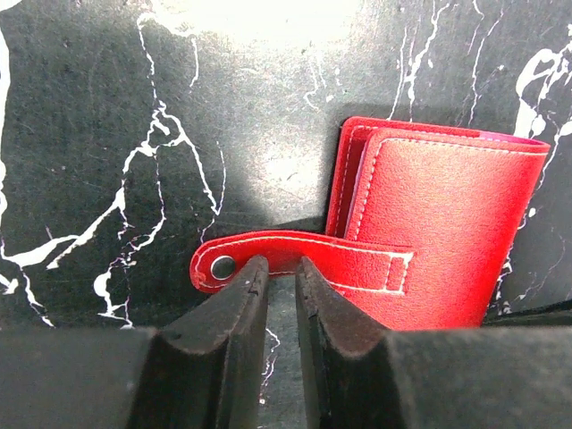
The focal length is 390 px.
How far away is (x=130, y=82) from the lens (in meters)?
0.11

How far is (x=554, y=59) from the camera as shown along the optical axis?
0.16m

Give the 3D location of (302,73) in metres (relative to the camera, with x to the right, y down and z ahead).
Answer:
(0.006, -0.047, 0.129)

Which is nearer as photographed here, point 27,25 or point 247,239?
point 27,25

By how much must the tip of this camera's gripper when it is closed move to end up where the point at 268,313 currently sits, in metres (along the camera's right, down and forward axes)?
(-0.005, 0.022, 0.012)

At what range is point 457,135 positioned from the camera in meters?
0.14

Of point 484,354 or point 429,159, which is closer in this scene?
point 484,354

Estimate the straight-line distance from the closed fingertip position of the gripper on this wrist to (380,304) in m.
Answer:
0.04

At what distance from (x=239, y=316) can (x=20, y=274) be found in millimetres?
85

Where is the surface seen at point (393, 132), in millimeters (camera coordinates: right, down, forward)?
(35, -27, 127)

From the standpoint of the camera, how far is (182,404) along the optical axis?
5.0 cm

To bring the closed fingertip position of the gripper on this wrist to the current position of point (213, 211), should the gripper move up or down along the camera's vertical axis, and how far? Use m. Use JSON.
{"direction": "up", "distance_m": 0.020}

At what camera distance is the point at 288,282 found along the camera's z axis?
6.23 inches

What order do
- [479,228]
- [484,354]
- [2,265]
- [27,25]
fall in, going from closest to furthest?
[484,354] → [27,25] → [2,265] → [479,228]

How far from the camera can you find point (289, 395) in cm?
18.3

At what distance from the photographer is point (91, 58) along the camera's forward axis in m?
0.11

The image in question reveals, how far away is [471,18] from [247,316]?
0.13 m

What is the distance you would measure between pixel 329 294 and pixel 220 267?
54mm

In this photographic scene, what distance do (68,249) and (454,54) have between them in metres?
0.15

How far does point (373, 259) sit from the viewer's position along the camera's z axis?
0.14 meters

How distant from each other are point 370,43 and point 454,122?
0.05 metres

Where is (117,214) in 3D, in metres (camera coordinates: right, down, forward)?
(-0.056, 0.000, 0.127)

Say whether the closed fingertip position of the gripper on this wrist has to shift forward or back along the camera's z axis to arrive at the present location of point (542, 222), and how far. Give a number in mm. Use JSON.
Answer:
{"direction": "forward", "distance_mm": 43}

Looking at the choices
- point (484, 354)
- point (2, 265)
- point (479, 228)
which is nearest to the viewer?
point (484, 354)

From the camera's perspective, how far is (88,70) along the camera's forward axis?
0.11 metres

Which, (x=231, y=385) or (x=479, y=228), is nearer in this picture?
(x=231, y=385)

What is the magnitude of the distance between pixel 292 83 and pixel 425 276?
0.09 m
